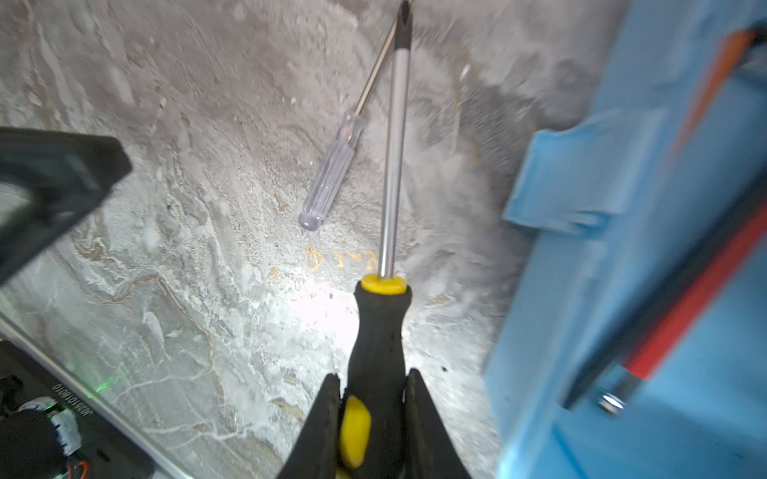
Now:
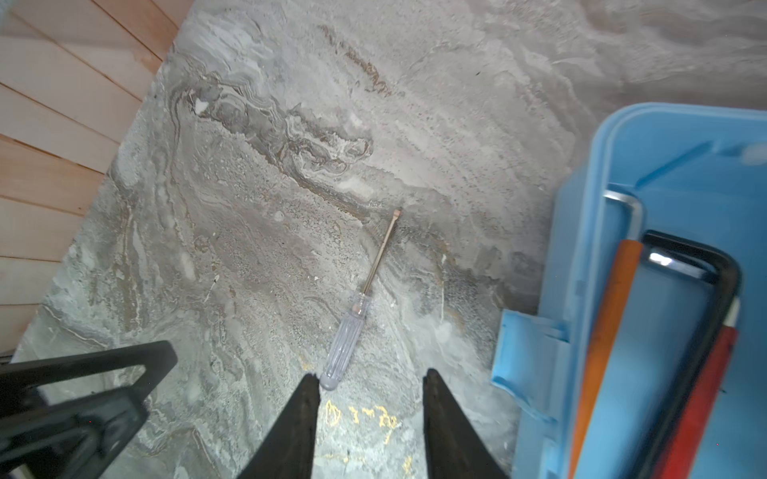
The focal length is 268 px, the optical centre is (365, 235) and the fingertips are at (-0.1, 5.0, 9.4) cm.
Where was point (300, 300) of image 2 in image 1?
[273, 129]
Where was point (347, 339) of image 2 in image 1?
[332, 172]
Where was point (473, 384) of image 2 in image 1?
[480, 225]
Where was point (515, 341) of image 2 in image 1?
[547, 161]
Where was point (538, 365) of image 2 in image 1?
[586, 167]
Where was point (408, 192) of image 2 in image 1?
out of view
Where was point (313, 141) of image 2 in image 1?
out of view
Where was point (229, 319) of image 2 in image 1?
[185, 154]
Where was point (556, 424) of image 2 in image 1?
[610, 221]
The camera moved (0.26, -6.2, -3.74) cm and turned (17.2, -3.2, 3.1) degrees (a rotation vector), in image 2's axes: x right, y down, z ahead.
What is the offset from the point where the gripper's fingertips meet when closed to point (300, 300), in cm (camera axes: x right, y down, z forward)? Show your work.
Match in image 1: (273, 129)
Lens distortion: small, but non-square pixels can throw off triangulation
Depth by eye ≈ 24.1 cm
Right of the camera ≈ -5.8 cm
Down from the camera ≈ 5.4 cm
From the fingertips = (right, down, depth) - fingertips = (-5.8, 5.4, 24.1) - (-0.1, 5.0, 9.4) = (-5.7, 0.4, 14.7) cm
Between the fingers? no
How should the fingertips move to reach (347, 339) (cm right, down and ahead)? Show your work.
Match in image 1: (332, 172)
Lens distortion: small, but non-square pixels can throw off triangulation
Depth by eye ≈ 22.2 cm
Right of the camera ≈ -1.5 cm
Down from the camera ≈ 8.1 cm
From the fingertips = (right, down, depth) - fingertips = (-1.5, 8.1, 22.2) - (-0.1, 5.0, 9.4) = (-1.4, 3.1, 12.8) cm
Between the fingers? no
